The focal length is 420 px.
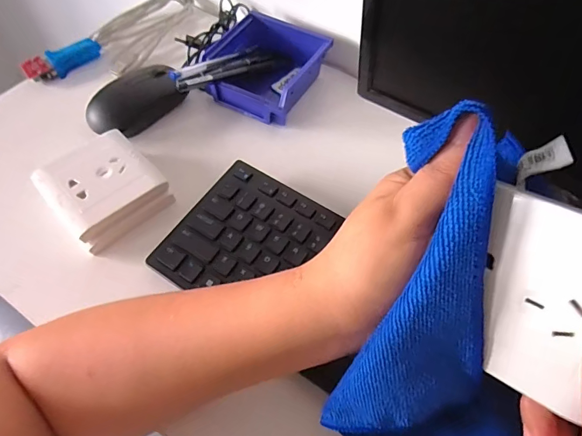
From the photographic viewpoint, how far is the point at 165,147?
417mm

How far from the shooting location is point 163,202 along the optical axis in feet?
1.230

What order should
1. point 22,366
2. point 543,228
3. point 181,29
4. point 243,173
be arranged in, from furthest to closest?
point 181,29
point 243,173
point 22,366
point 543,228

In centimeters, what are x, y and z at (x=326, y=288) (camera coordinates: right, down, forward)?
(1.7, 3.4, 20.2)

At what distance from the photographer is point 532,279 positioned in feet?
0.589

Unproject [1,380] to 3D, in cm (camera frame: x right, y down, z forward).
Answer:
(-16.5, 9.2, 23.7)

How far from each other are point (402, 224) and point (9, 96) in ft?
1.495

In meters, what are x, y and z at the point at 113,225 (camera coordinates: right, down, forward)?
(-0.148, 0.007, 0.349)

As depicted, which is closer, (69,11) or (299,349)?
(299,349)

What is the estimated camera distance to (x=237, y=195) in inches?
14.43

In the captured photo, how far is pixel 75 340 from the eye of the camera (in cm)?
23.8

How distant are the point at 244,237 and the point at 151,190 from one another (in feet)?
0.302

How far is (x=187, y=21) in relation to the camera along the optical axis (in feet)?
1.732

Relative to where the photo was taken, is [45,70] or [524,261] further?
[45,70]

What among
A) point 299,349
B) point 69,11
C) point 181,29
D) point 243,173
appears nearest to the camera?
point 299,349

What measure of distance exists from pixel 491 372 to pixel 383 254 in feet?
0.256

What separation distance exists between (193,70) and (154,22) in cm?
16.1

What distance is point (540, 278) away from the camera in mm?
178

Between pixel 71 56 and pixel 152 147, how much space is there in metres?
0.184

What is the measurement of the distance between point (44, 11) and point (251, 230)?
95.0cm

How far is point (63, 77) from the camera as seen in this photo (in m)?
0.469

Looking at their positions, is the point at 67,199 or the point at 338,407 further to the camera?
the point at 67,199

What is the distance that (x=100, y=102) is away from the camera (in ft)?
1.365
